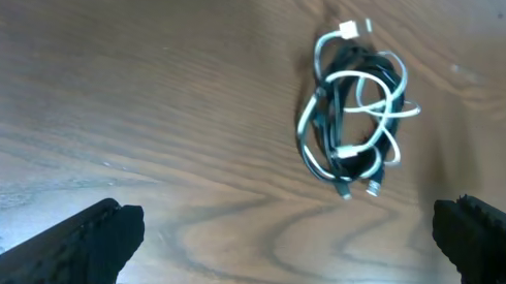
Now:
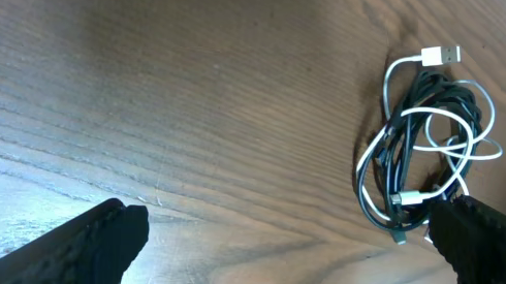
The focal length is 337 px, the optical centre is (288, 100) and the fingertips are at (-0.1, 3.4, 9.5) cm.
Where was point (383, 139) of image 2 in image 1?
[317, 104]
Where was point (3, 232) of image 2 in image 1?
out of view
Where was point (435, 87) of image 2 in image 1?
[355, 57]
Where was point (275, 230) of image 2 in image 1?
[231, 190]
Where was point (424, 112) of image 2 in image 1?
[347, 76]
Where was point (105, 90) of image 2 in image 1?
[68, 70]
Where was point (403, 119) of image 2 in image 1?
[330, 85]
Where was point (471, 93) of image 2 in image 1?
[389, 62]
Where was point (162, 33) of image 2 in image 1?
[115, 20]
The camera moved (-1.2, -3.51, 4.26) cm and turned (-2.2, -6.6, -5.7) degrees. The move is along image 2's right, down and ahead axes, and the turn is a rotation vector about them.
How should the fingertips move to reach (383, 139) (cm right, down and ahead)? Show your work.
Match in image 1: (317, 104)
Lens distortion: small
Corrected for the turn = (317, 104) rotated by (2.2, 6.6, 5.7) degrees = (357, 96)
Shift in y = 96 - 139 = -43 px
Pixels from centre = 96 - 100 = -4 px
Depth = (focal length * move down - pixels from centre * move ahead) / shift = (337 * (-3.51) - (-4) * 4.26) / (-43) = (-1182.87 - (-17.04)) / (-43) = -1165.83 / (-43) = 27.1 cm
Right of the camera = (x - centre x) * depth / focal length = (383 - 288) * 27.1 / 337 = 7.6 cm
Down from the camera = (y - centre y) * depth / focal length = (139 - 100) * 27.1 / 337 = 3.1 cm
Offset = (right, down, depth) - fingertips = (7.6, 3.1, 27.1) - (-0.1, 3.4, 9.5) = (7.7, -0.3, 17.6) cm
Would closing now pinch that exact spot? no
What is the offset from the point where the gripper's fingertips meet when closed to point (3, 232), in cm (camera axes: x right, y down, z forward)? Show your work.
Match in image 1: out of view, so can't triangulate
Depth by eye: about 16.9 cm
Right of the camera: about -14.5 cm
Down from the camera: about 6.8 cm
Offset = (right, down, depth) - fingertips = (-14.5, 6.8, 16.9) - (-0.1, 3.4, 9.5) = (-14.4, 3.4, 7.4) cm
Would closing now pinch that exact spot? no
